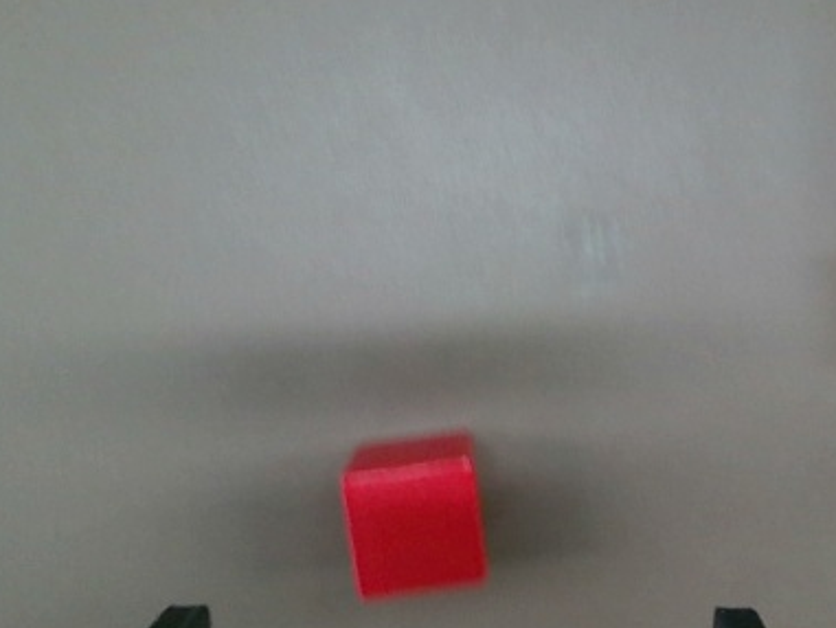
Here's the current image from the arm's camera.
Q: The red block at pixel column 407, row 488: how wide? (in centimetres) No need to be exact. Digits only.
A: 5
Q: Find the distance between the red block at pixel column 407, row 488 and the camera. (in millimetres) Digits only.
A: 317
